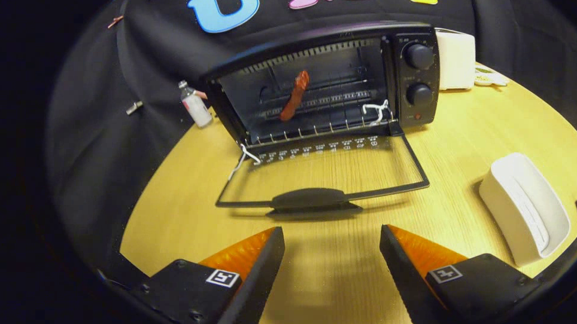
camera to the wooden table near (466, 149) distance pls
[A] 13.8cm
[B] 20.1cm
B
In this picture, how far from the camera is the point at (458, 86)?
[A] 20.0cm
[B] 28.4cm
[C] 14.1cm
B
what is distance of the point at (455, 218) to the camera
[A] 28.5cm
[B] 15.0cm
B
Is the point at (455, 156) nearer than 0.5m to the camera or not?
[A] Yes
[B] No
A
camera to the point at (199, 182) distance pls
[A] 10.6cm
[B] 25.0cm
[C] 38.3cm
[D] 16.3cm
C
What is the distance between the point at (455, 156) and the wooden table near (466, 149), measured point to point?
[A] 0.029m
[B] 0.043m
A
